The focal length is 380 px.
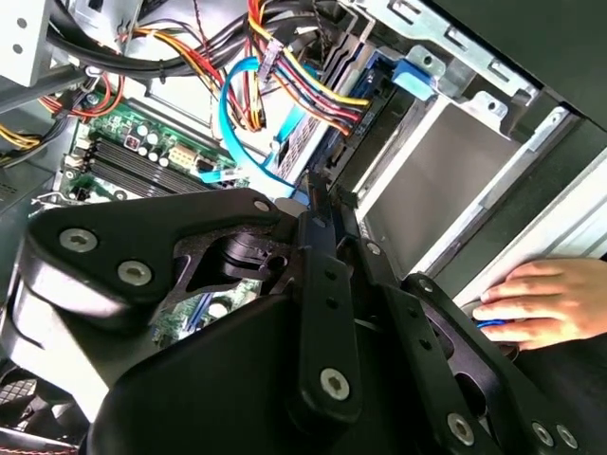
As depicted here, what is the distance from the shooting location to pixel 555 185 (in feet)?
0.546

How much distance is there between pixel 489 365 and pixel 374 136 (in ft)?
0.367

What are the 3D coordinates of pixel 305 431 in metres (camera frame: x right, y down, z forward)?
(0.001, 0.034, 0.061)

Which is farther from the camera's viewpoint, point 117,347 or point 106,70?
point 106,70

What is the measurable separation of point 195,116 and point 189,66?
0.069 meters

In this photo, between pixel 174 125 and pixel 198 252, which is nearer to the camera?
pixel 198 252

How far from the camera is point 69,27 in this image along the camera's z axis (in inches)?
7.46

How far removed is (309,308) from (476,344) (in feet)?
0.177

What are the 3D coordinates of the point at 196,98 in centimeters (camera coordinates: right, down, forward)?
(-8.7, -10.5, 30.7)

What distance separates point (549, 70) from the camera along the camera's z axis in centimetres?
14.3

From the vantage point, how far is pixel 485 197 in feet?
0.579

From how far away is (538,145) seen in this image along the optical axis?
0.537 feet

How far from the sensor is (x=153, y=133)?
30.8 cm

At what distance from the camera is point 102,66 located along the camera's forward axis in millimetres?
223

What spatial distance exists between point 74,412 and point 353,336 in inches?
13.59

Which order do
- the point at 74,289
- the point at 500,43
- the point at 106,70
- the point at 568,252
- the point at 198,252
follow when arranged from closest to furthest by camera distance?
the point at 74,289 → the point at 198,252 → the point at 500,43 → the point at 106,70 → the point at 568,252

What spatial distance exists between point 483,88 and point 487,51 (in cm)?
2.1

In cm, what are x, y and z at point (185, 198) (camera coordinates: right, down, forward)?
(-3.0, -0.7, 9.7)

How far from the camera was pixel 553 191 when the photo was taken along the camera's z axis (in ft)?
0.550

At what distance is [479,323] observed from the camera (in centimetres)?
42.0

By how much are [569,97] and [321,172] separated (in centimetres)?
10.7

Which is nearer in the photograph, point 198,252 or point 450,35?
point 198,252

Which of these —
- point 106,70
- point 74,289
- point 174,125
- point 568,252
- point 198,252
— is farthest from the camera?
point 568,252
